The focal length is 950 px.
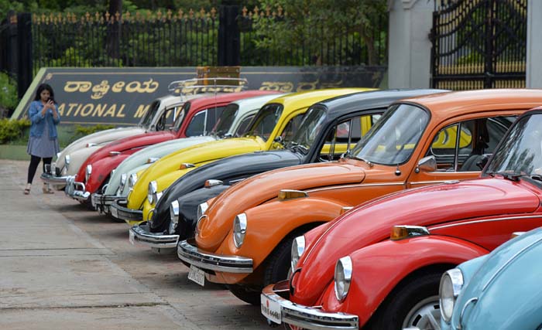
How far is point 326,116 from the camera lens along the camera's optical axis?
29.2 feet

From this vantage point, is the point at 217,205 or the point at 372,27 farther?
the point at 372,27

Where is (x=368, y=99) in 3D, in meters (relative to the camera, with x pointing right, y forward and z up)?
(0.94, 9.04, 0.63)

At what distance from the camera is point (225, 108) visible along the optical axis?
13.2 m

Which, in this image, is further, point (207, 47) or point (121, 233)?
point (207, 47)

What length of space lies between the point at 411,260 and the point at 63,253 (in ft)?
20.2

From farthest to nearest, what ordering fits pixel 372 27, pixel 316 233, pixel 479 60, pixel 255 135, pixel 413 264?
pixel 372 27
pixel 479 60
pixel 255 135
pixel 316 233
pixel 413 264

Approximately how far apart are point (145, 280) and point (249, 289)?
207cm

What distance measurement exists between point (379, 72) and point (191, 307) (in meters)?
14.8

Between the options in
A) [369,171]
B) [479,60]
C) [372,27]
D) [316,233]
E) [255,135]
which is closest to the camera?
[316,233]

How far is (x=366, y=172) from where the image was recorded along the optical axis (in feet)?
24.1

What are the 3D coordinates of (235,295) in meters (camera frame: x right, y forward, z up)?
(-0.29, 7.77, -1.08)

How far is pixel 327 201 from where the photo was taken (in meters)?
7.09

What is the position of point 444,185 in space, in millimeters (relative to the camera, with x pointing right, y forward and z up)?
(1104, 6031, -133)

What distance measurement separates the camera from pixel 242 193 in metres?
7.58

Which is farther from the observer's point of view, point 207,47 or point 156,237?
point 207,47

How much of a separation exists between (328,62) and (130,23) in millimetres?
5165

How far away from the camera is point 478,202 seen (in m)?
5.50

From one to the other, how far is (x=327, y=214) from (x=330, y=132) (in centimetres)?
200

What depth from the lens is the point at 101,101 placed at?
23016 mm

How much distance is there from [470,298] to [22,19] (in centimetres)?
2259

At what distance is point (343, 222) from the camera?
5.95 metres

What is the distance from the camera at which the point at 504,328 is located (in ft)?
12.3
